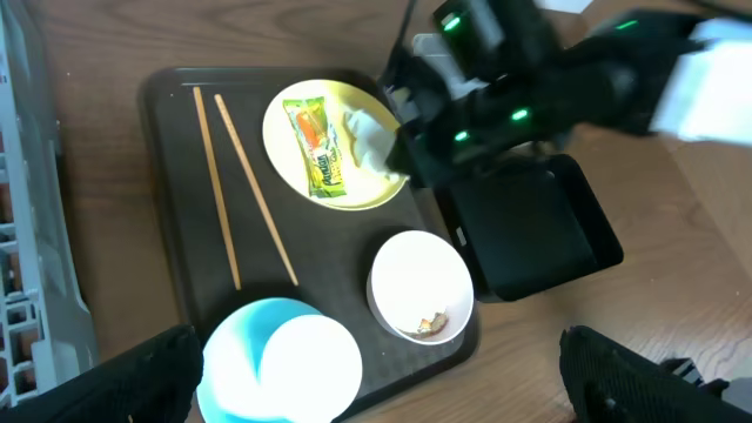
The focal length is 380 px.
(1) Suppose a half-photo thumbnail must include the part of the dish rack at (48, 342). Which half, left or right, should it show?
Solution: left
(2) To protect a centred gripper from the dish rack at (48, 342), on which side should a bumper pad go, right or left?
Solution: left
